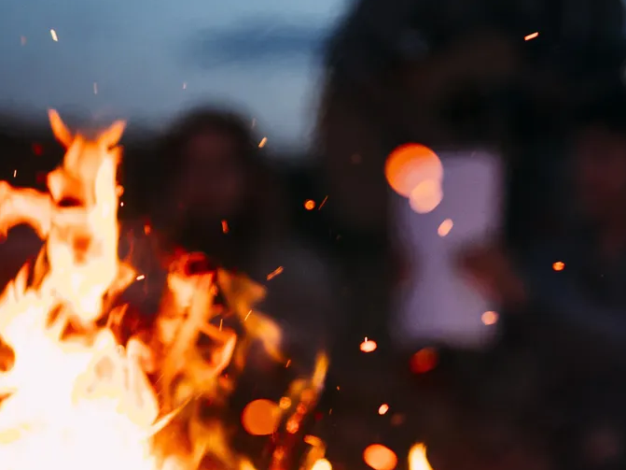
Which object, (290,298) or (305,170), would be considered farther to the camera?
(305,170)

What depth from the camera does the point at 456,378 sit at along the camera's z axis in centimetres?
425

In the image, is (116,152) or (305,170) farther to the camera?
(305,170)

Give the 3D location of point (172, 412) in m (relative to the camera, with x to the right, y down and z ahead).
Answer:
(-0.31, 0.39, 2.20)

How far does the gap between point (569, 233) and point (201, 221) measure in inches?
58.7

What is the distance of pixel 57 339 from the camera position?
2297mm

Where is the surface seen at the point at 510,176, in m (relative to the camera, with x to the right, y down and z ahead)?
(0.93, -0.28, 4.55)

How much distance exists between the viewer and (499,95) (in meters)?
4.69

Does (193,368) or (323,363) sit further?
(323,363)

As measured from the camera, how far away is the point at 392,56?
16.6ft

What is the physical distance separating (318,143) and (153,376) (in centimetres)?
308

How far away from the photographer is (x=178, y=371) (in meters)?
2.41

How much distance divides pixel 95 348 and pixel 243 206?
1628 mm

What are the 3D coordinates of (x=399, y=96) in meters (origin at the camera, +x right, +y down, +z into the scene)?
(0.44, -0.71, 5.03)

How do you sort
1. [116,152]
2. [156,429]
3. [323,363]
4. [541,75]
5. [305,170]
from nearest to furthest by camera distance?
[156,429] < [116,152] < [323,363] < [541,75] < [305,170]

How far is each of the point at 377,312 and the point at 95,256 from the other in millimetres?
3144

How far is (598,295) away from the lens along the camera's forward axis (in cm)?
365

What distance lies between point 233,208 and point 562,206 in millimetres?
1528

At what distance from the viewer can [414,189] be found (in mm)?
4212

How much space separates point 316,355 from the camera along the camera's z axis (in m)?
3.90

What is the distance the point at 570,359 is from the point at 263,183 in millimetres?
1361

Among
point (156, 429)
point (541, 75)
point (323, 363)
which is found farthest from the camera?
point (541, 75)

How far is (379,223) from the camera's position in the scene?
5.55 meters
